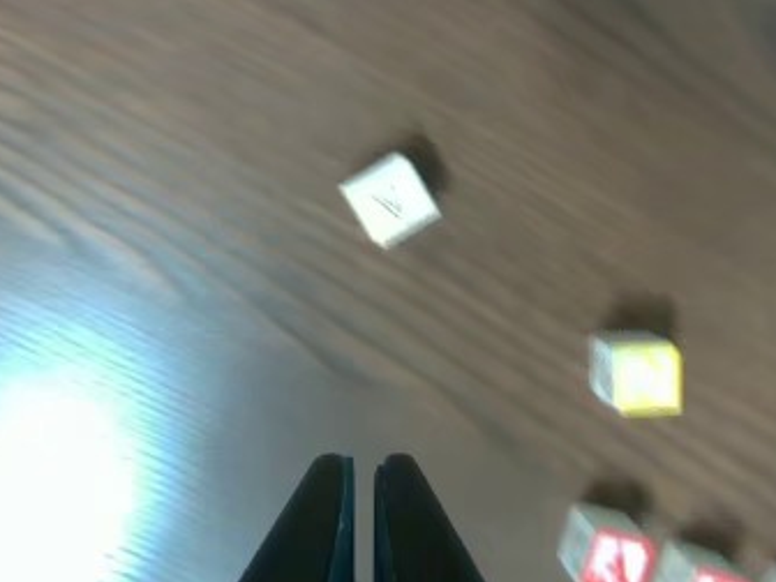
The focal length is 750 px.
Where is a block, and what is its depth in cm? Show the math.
Location: (386, 192)
Edges: (371, 167), (411, 235)
Size in the image = sqrt((411 - 371)^2 + (235 - 167)^2) = 79 px
True size: about 3.5 cm
Depth = focal length * true size / size in the image = 750 * 3.5 / 79 = 33.2 cm
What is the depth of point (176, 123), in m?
0.352
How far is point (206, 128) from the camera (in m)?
0.353
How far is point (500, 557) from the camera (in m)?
0.375
